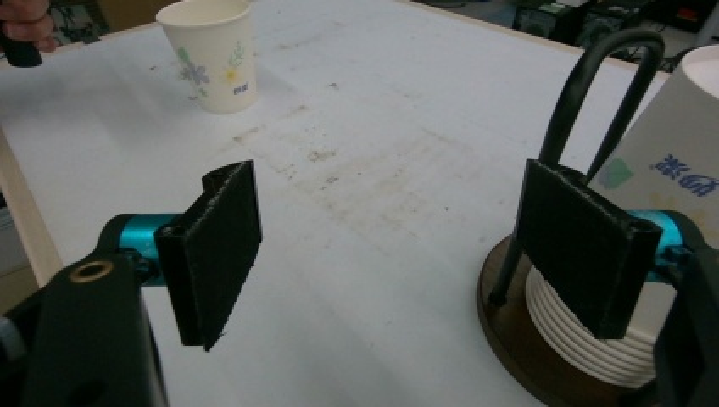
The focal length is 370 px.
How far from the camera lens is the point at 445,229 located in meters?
0.232

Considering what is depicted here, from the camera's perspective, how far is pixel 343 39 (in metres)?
0.458

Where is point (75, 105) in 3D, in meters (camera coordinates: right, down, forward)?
(-0.273, -0.094, 0.352)

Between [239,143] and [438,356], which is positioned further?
[239,143]

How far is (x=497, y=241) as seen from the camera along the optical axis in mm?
224

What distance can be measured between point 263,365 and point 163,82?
1.098ft

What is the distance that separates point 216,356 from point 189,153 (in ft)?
0.580

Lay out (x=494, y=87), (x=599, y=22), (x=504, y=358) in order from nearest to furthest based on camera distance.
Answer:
(x=504, y=358) < (x=494, y=87) < (x=599, y=22)

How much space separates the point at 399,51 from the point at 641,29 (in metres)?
0.330

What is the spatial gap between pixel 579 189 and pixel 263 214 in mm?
197

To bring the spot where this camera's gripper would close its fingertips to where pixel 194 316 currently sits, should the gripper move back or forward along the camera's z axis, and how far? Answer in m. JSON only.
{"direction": "back", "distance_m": 0.040}

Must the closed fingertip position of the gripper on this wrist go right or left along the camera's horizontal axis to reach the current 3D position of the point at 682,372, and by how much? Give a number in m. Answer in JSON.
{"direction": "right", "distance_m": 0.046}

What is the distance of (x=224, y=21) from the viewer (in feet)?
0.922

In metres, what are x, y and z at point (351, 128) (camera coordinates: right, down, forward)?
(-0.006, -0.064, 0.315)

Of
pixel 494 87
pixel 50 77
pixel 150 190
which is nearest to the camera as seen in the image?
pixel 150 190

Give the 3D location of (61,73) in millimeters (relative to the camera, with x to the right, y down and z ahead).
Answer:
(-329, -143, 406)

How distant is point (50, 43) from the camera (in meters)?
0.330

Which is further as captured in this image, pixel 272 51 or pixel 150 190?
pixel 272 51

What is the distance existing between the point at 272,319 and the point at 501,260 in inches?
4.98

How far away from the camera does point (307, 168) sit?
278mm

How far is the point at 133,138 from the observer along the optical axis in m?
0.311

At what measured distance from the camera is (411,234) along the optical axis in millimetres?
230

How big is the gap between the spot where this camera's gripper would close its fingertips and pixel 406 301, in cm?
9.7

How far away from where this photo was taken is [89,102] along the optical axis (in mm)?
357

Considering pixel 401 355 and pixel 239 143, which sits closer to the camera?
pixel 401 355

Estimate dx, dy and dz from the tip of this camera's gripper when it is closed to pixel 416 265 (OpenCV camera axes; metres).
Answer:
(0.024, 0.029, 0.100)

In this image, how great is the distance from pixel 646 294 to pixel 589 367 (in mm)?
56
